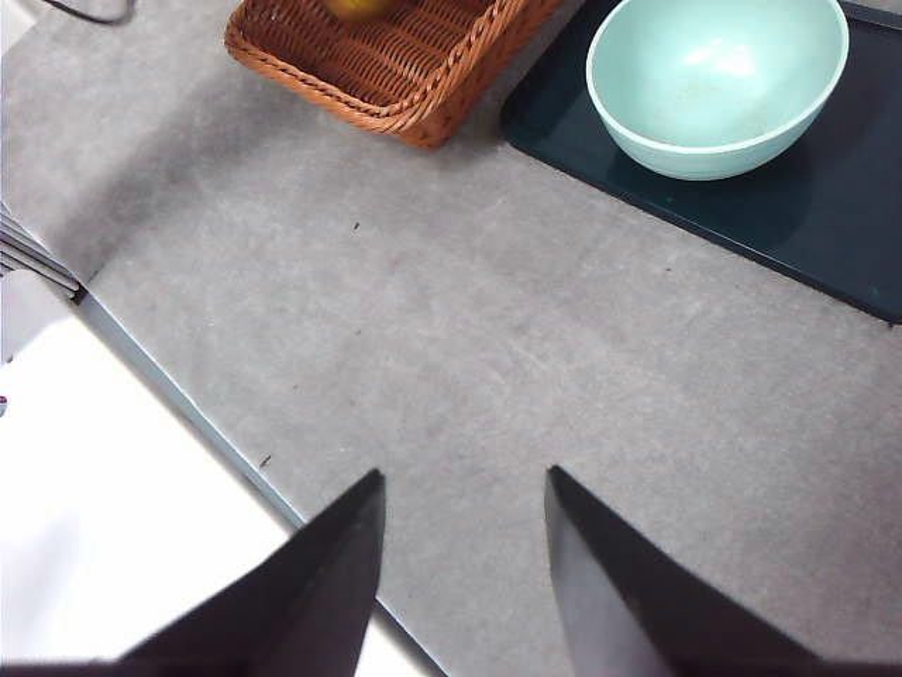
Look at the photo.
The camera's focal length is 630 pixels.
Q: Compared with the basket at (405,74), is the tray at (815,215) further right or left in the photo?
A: Right
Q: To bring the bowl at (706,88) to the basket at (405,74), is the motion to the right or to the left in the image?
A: Left
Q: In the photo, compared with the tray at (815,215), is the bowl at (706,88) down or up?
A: Up
